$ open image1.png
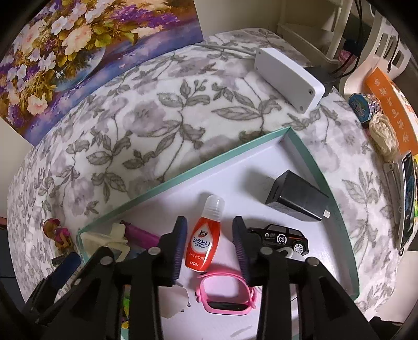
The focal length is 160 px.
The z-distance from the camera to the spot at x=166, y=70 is 0.237 m.
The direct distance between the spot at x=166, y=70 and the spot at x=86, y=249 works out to 0.303 m.
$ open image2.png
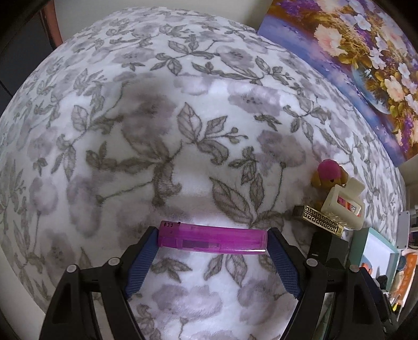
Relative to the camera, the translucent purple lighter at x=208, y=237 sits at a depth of 0.102 m.
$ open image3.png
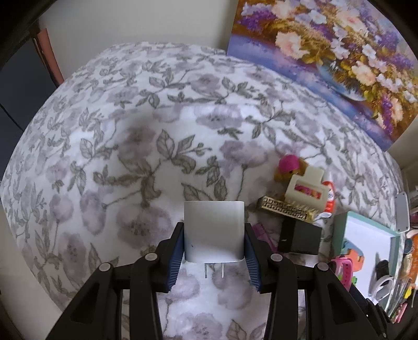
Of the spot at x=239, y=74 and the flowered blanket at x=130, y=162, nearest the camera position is the flowered blanket at x=130, y=162.
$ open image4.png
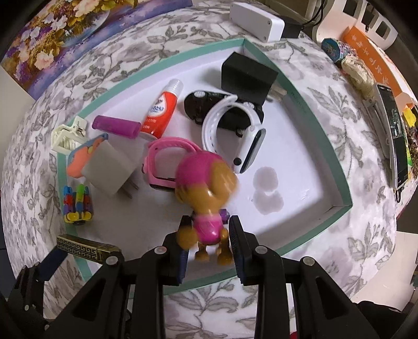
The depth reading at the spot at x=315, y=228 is 0.116 m.
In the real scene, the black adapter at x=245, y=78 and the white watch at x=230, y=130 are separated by 0.055 m, point to point.
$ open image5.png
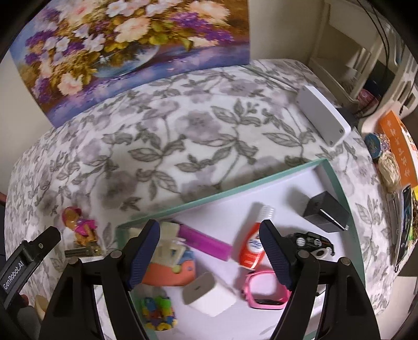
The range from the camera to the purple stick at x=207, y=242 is 0.172 m.
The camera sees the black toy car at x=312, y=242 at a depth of 0.140 m.
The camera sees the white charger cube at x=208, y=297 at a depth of 0.121 m.
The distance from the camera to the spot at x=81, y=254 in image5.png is 0.163 m.
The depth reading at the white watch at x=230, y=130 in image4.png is 0.150 m.
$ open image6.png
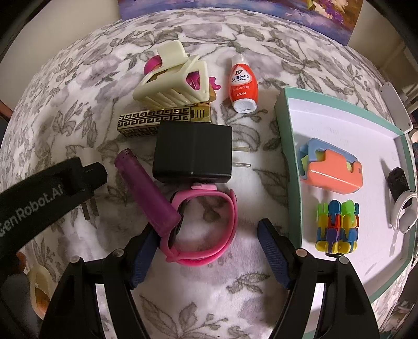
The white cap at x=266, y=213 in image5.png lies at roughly 0.171 m from the camera.
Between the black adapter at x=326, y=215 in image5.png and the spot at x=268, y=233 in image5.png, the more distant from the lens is the black adapter at x=326, y=215 in image5.png.
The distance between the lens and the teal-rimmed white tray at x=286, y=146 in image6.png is 0.113 m.
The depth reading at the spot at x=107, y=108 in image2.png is 0.159 m.
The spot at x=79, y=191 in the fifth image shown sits 0.221 m from the camera.
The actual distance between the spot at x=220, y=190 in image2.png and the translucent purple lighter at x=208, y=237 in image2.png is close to 0.057 m.
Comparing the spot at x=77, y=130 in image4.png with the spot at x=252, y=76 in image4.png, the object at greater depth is the spot at x=77, y=130 in image4.png.
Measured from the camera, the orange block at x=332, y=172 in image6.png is 0.100 m away.
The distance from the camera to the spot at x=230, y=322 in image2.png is 0.111 m.
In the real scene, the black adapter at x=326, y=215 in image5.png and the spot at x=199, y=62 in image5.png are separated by 0.366 m, point to point.
